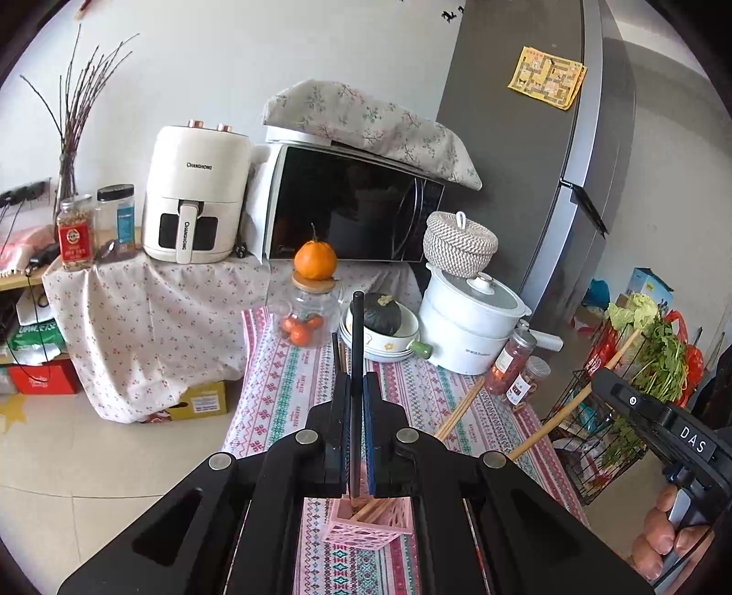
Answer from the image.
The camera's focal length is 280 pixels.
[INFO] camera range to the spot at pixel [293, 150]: 46.1 cm
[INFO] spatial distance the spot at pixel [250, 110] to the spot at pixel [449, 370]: 87.1 cm
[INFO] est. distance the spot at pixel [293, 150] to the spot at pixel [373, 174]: 19.7 cm
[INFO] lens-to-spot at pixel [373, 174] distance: 58.1 cm
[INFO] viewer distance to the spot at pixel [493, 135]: 70.2 cm
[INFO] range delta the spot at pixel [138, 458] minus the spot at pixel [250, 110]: -15.3 cm
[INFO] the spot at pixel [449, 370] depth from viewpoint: 59.3 cm
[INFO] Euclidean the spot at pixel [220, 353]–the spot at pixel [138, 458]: 37.4 cm
